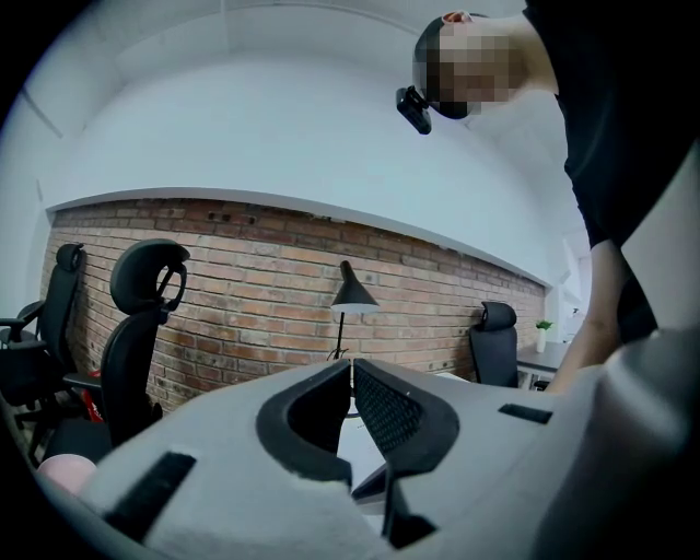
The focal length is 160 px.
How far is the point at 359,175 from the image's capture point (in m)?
0.626

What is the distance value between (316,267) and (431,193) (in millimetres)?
676

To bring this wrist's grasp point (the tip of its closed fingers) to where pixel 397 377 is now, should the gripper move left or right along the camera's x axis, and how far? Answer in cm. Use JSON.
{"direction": "right", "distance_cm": 1.8}

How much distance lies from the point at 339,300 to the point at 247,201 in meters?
0.553

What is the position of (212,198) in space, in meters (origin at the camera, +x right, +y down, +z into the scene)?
(-0.571, -0.340, 0.534)

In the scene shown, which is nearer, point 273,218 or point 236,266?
point 236,266

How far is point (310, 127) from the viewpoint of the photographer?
597 millimetres

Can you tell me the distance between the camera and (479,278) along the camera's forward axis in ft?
3.119

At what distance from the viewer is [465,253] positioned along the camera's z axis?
863 millimetres

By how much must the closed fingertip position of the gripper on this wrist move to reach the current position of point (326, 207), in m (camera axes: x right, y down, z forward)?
(-0.095, -0.331, 0.491)

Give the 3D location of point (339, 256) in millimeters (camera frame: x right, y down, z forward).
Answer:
(-42, -100, 708)

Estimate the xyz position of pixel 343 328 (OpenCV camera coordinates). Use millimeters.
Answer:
(-22, 205, 671)

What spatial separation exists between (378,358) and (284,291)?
498 millimetres

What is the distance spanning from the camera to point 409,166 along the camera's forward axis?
28.20 inches

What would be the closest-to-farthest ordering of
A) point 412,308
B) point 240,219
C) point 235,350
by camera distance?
point 235,350, point 240,219, point 412,308

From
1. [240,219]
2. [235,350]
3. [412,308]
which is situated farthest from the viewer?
[412,308]

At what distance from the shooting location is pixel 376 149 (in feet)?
2.216

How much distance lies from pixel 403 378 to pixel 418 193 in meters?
0.837

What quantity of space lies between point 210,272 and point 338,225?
582 millimetres

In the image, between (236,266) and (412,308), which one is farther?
(412,308)

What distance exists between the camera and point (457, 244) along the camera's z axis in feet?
2.521

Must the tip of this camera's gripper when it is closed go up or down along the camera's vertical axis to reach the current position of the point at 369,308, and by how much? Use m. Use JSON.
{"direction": "down", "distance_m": 0.031}

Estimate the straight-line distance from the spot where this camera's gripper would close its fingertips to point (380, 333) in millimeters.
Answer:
642

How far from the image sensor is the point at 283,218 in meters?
0.663

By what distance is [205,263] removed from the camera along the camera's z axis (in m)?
0.551

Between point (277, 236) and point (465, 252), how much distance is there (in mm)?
1002

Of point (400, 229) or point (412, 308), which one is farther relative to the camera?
point (412, 308)
